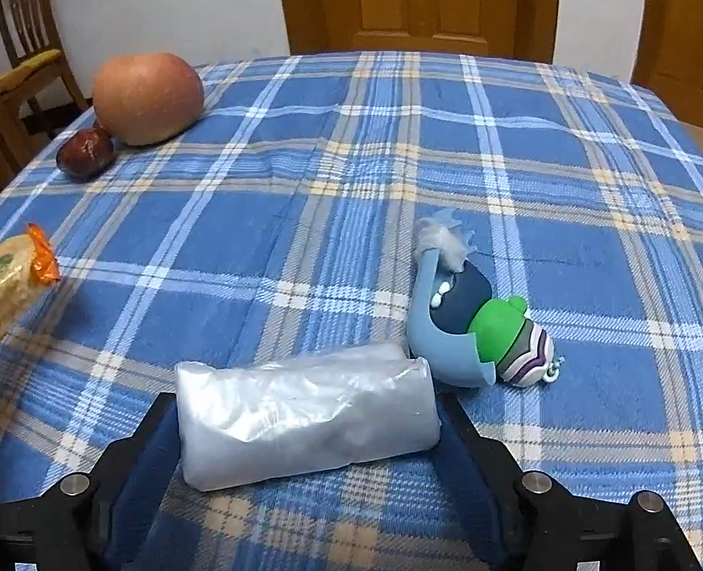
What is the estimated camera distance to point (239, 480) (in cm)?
10.3

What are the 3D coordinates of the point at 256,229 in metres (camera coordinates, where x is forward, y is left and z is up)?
(0.184, 0.042, 0.026)

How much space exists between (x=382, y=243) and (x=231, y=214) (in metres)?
0.075

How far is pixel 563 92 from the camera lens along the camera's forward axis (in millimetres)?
265

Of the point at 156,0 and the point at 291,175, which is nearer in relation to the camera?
the point at 291,175

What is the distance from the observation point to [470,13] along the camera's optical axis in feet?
4.412

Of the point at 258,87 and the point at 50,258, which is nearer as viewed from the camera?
the point at 50,258

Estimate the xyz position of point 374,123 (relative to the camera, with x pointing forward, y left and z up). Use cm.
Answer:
(23.8, -1.5, 9.7)

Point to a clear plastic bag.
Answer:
[306, 424]

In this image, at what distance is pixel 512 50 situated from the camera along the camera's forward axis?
1423 mm

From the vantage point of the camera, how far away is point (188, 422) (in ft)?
0.327

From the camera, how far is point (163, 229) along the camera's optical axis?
190mm

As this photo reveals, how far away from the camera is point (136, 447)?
0.080m

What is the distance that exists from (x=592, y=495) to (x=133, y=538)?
12.5 centimetres

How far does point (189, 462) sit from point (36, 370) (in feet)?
0.327

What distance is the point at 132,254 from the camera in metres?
0.180

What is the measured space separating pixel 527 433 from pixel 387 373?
5.4 centimetres

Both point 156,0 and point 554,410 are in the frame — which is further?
point 156,0
